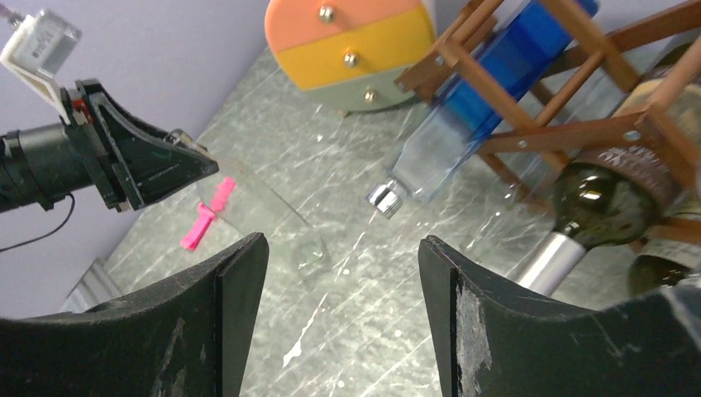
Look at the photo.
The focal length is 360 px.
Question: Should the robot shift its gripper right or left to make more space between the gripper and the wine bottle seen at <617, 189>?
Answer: left

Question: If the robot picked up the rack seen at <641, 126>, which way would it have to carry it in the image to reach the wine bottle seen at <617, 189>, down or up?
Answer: down

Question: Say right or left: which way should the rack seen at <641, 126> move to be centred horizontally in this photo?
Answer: left

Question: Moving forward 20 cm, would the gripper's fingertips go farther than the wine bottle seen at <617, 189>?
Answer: yes

